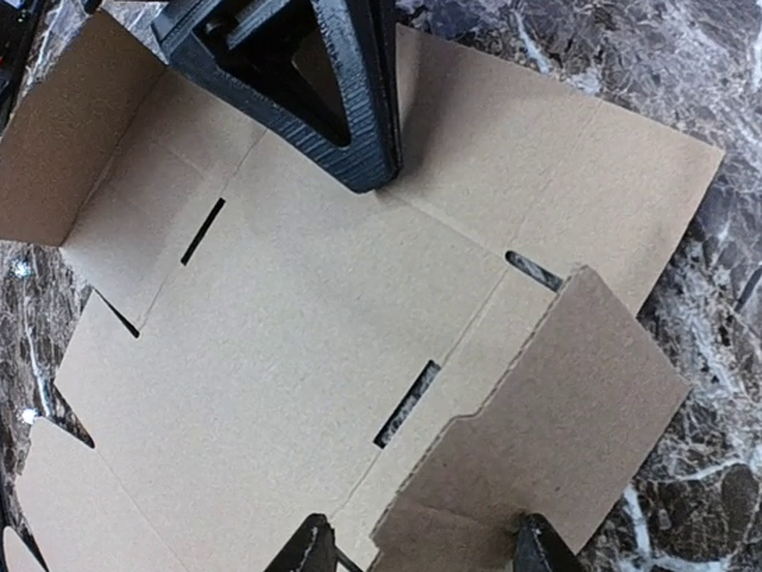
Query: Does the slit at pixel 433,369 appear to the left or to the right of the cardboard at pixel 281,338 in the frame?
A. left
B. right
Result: B
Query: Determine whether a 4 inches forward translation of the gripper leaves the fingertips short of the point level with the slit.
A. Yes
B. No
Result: B
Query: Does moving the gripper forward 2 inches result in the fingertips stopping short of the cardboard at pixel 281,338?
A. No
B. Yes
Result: B
